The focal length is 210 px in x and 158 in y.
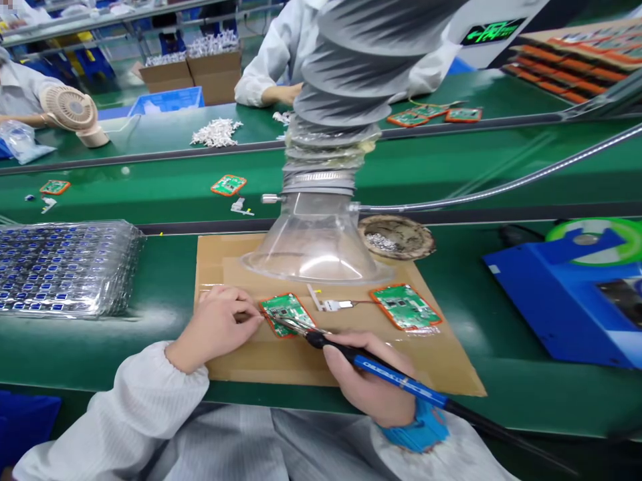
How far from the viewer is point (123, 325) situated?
0.858 feet

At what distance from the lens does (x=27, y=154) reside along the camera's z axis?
36.1 centimetres

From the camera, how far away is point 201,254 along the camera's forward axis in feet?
1.171

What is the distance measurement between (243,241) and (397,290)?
262mm

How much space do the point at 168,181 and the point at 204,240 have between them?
26.61 inches

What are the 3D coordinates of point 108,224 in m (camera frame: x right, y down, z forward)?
(-0.376, -0.044, 0.282)

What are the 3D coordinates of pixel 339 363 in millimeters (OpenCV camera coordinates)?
(18, 172, 259)

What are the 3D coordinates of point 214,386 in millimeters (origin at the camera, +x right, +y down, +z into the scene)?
(-134, 277, 267)

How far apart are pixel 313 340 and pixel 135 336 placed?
0.279 meters

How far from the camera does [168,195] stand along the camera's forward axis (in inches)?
32.61

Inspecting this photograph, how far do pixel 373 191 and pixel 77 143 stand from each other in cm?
124.0

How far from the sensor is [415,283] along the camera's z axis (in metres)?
0.446

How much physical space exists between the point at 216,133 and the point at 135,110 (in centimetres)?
106.8

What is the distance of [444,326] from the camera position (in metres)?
0.417

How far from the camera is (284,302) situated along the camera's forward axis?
0.352m

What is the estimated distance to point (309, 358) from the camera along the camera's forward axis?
1.067ft

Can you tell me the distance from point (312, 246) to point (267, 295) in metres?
0.151

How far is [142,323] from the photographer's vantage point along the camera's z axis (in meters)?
0.279
